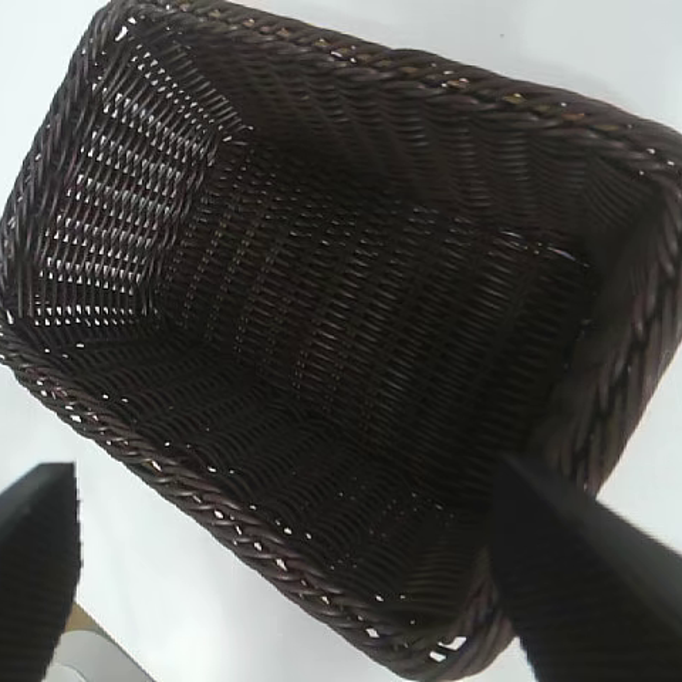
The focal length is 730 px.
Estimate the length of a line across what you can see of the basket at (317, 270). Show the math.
Real span ~ 19.3 cm
Edge pixels: (204, 524), (449, 62)
Span in pixels = sqrt((449 - 204)**2 + (524 - 62)**2) = 523 px
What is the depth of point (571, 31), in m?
0.354
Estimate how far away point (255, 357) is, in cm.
38.2
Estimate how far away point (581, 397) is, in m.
0.218
